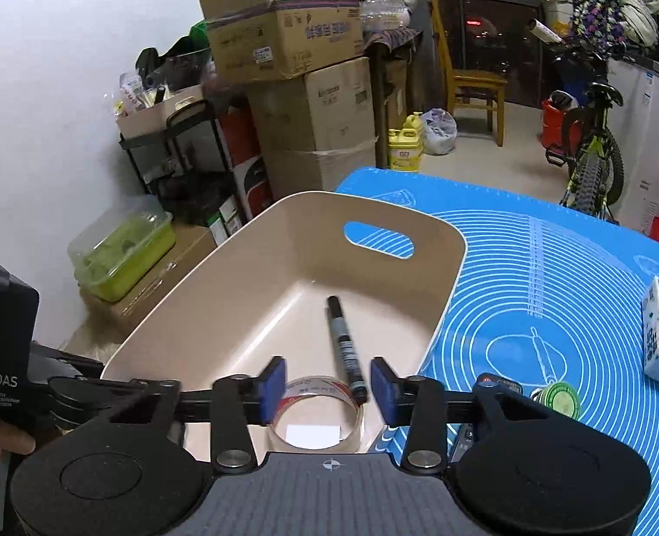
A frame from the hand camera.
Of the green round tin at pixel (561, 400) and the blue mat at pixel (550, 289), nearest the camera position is the green round tin.
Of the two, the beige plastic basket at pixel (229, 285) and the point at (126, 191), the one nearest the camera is the beige plastic basket at pixel (229, 285).
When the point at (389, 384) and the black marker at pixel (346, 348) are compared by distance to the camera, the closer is the point at (389, 384).
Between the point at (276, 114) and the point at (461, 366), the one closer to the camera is the point at (461, 366).
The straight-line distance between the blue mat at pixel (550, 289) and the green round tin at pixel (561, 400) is 17.0 centimeters.
